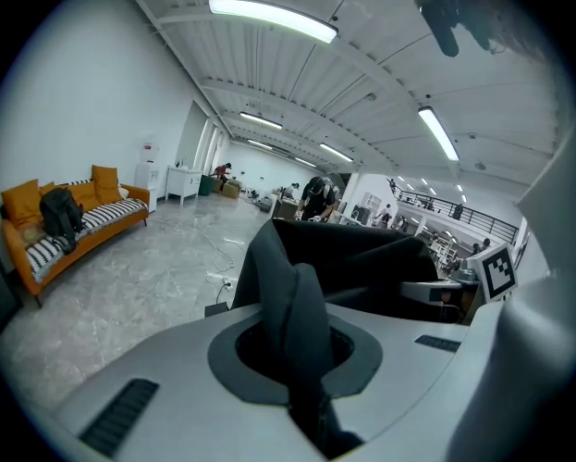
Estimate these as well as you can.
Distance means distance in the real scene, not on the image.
Tell me how far it is between the spot at pixel (382, 181) and the spot at pixel (179, 260).
6.08 m.

Tell me how far it is between the spot at pixel (360, 213) and the spot at pixel (332, 168).
1.92 m.

Tell me how far it is between the spot at pixel (175, 220) and the spot at pixel (285, 120).
3.71 m.

Quick one: the spot at pixel (285, 120) or the spot at pixel (360, 213), which is farther out from the camera?
The spot at pixel (360, 213).

From where the camera sits, does the spot at pixel (179, 260) lie nearer than the spot at pixel (266, 141)?
Yes.

